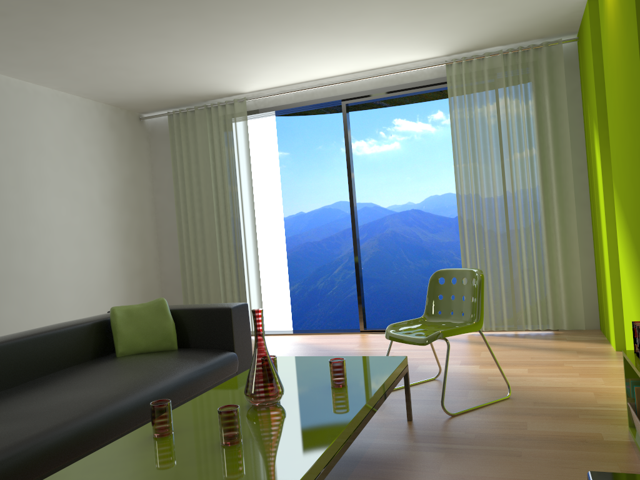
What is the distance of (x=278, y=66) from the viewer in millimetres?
5128

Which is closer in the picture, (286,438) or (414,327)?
(286,438)

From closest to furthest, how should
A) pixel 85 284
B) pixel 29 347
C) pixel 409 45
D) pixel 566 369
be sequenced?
pixel 29 347 < pixel 566 369 < pixel 409 45 < pixel 85 284

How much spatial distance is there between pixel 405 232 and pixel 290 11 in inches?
324

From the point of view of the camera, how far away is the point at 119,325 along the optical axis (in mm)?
3532

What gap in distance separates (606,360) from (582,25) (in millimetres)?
2692

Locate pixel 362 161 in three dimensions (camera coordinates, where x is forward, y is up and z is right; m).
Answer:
(11.91, 1.69, 0.91)

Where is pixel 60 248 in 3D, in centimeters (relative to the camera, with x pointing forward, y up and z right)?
(520, -8, -243)

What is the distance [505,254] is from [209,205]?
10.4 feet

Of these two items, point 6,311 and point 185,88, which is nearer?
point 6,311

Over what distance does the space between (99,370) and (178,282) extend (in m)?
3.41

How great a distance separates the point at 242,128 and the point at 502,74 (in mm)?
2693

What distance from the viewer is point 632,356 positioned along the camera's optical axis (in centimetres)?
248

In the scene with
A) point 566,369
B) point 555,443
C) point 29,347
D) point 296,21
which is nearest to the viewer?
point 555,443

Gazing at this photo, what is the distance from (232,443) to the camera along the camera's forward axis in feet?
6.14

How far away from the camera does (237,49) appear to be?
460 cm

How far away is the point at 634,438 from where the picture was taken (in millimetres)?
2484

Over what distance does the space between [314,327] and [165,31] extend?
28.3 feet

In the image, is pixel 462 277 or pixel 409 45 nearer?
pixel 462 277

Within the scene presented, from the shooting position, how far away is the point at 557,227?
494 centimetres

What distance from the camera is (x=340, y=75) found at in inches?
220

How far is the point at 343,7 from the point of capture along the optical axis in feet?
12.9

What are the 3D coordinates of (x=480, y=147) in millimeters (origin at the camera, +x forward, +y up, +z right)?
(5145, 861, 1494)
